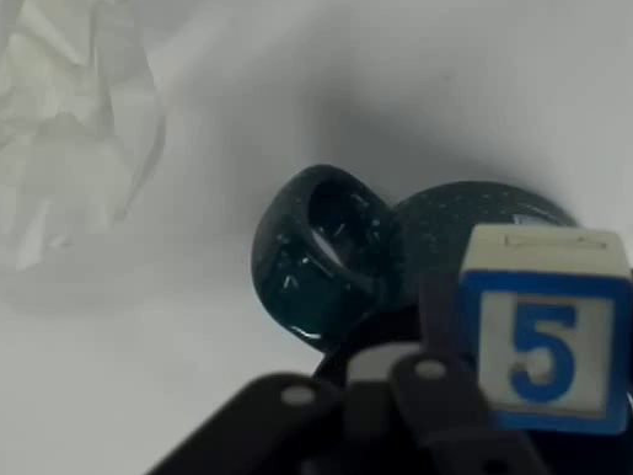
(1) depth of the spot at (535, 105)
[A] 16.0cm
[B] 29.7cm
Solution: B
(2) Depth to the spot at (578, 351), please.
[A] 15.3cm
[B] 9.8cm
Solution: A
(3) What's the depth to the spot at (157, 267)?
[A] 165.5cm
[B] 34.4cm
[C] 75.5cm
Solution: B
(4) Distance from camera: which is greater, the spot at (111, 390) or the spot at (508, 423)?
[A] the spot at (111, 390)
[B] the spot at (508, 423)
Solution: A
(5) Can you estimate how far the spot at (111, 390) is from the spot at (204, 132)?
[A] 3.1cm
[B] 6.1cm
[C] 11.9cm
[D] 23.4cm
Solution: C
